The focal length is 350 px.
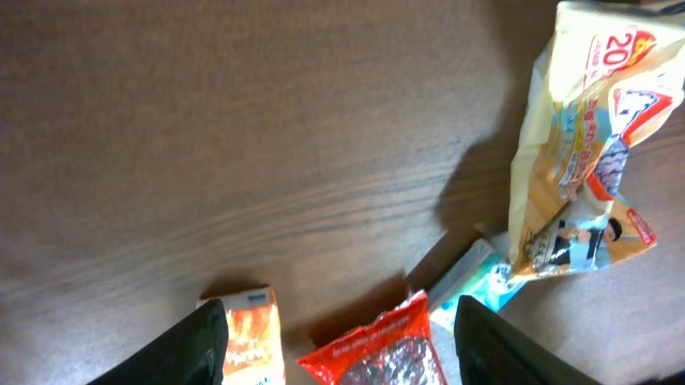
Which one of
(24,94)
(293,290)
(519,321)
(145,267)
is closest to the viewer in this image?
(24,94)

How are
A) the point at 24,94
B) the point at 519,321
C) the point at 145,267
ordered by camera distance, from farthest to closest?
the point at 519,321 > the point at 145,267 > the point at 24,94

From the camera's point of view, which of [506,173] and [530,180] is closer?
[530,180]

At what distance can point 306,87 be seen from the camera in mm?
218

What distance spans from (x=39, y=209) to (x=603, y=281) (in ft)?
1.547

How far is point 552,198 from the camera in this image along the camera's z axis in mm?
235

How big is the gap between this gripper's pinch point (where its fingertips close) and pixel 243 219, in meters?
0.157

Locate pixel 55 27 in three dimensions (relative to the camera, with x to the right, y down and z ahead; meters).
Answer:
(-0.150, -0.086, 0.179)

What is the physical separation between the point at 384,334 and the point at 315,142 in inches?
6.15

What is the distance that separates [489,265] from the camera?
26.6cm

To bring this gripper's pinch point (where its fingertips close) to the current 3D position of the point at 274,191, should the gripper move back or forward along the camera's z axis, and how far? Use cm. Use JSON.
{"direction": "forward", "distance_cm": 13.9}

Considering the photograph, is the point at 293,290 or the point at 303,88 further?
the point at 293,290

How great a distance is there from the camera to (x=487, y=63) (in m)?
0.242

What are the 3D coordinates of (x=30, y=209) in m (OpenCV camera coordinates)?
(-0.185, 0.009, 0.203)

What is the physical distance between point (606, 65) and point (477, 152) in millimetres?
92

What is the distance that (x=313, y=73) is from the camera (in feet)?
0.710

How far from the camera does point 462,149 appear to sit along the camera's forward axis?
0.259 meters

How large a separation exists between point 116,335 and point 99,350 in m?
0.017

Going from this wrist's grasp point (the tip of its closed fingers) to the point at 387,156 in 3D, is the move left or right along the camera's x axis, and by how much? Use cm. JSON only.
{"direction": "right", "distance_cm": 3.2}

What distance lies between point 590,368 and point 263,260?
0.395 m

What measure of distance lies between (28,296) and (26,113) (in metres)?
0.116

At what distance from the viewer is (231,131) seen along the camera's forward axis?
0.216 metres

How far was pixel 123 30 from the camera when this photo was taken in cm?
18.6

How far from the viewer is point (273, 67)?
210 mm

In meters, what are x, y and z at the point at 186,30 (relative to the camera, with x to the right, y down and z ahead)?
(-0.088, -0.091, 0.193)

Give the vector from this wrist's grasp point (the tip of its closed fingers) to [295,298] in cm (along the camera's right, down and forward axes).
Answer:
(-3.5, 4.7, 17.0)

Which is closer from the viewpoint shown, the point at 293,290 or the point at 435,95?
the point at 435,95
